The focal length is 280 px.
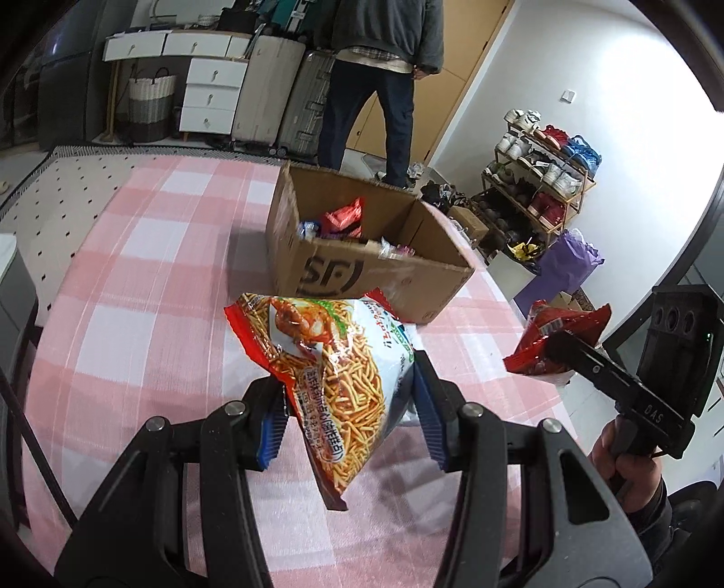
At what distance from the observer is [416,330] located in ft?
1.21

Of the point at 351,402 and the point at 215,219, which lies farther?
the point at 215,219

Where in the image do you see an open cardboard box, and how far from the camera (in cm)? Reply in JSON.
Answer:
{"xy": [362, 272], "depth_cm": 27.6}

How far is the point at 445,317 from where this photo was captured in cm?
41.7

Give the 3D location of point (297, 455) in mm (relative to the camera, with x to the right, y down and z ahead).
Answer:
(-49, 141, 201)

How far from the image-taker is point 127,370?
178 mm

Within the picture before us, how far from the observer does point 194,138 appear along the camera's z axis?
159.8 cm

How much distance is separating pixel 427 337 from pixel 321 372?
306 mm

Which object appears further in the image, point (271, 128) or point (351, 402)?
point (271, 128)

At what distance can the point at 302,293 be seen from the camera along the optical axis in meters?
0.28

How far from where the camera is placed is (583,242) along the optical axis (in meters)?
1.40

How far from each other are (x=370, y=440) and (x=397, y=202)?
36.5 cm

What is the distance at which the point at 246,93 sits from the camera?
4.780ft

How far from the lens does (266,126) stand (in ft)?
5.62

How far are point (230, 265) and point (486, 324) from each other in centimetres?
41.4

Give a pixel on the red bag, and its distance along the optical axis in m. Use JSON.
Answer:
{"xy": [534, 352], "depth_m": 0.180}

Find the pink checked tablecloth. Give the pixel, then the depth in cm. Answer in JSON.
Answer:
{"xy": [136, 281], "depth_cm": 24.1}

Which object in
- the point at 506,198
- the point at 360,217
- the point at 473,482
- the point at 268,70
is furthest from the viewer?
the point at 506,198

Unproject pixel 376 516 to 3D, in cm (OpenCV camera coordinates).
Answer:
(1.8, 19.8, 18.0)

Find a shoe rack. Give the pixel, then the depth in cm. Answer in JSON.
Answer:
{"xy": [539, 181], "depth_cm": 175.2}

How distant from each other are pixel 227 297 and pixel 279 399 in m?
0.23
